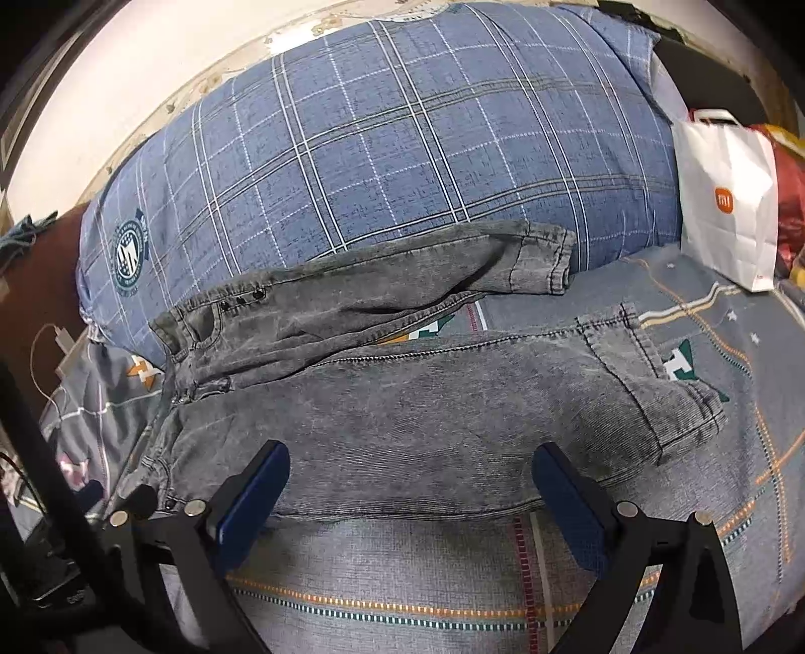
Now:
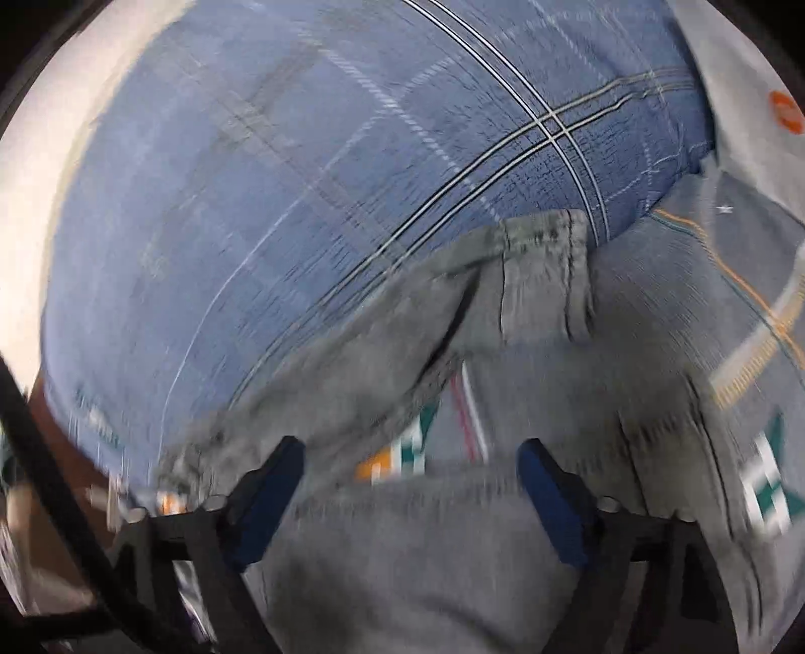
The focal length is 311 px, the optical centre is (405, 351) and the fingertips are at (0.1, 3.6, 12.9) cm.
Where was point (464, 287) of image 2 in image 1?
[493, 251]
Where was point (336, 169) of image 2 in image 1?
[452, 159]
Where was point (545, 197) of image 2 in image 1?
[555, 219]
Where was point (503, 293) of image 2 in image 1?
[515, 263]
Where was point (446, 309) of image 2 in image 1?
[479, 258]
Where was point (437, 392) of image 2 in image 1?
[456, 308]
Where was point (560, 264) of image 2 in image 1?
[554, 256]
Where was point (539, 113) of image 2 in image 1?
[566, 176]
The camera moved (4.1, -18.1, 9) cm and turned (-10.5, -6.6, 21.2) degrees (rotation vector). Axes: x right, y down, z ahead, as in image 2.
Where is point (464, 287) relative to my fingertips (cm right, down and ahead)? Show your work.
Same point in image 1: (493, 251)
Lens distortion: too large to triangulate
Depth ≈ 22.9 cm
Right of the camera = (x - centre x) · depth / focal length = (464 - 405) · 22.9 / 311 = 4.3 cm
Down from the camera = (y - centre y) · depth / focal length = (287 - 351) · 22.9 / 311 = -4.7 cm
From the fingertips = (right, down, depth) - fingertips = (4.3, -4.7, 22.9) - (0.1, 3.6, 12.9) = (4.2, -8.3, 10.0) cm
Between the fingers? no
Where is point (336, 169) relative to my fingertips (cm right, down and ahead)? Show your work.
Same point in image 1: (452, 159)
Lens distortion: too large to triangulate
Depth ≈ 18.1 cm
Right of the camera ≈ -4.7 cm
Down from the camera ≈ -12.4 cm
From the fingertips = (right, down, depth) - fingertips = (-4.7, -12.4, 18.1) - (0.1, 3.6, 12.9) = (-4.8, -16.0, 5.2) cm
Between the fingers? no
